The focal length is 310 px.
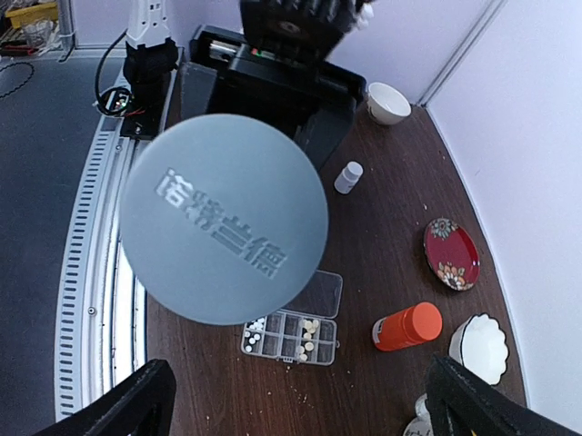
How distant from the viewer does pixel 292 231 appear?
6.8 centimetres

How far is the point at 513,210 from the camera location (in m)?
0.595

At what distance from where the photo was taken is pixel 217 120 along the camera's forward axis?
64mm

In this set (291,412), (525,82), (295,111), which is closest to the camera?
(295,111)

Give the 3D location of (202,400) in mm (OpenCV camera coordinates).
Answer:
(-116, 231, 326)

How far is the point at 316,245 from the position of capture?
70 mm

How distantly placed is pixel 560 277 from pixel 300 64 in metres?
0.667

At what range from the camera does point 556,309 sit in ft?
1.513

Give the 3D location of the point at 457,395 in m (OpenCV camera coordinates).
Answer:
(0.048, 0.054, 0.072)

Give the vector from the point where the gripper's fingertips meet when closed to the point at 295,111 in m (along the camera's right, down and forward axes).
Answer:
(-0.002, -0.109, 0.063)

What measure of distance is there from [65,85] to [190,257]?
682mm

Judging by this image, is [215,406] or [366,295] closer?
[215,406]

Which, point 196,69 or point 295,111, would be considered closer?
point 196,69

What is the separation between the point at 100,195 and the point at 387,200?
0.515 metres

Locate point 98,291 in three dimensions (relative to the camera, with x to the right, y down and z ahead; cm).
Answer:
(-26.3, 10.1, 34.6)

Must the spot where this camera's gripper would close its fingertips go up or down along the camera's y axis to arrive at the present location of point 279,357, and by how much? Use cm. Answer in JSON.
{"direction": "down", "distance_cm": 13.1}

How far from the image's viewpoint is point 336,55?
71.4cm

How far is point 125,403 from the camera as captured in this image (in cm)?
6.4

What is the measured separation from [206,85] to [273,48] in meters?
0.037

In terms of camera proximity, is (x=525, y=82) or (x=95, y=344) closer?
(x=95, y=344)

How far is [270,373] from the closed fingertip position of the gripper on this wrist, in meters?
0.320

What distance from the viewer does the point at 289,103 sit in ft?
0.498

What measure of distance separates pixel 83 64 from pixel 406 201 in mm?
779

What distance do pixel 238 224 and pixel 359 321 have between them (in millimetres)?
426

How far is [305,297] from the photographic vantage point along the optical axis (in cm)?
43.5

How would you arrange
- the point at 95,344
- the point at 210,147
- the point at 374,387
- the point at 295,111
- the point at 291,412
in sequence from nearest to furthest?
1. the point at 210,147
2. the point at 295,111
3. the point at 95,344
4. the point at 291,412
5. the point at 374,387

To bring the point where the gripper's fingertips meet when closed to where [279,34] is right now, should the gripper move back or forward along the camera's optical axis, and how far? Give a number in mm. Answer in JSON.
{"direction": "forward", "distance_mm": 22}
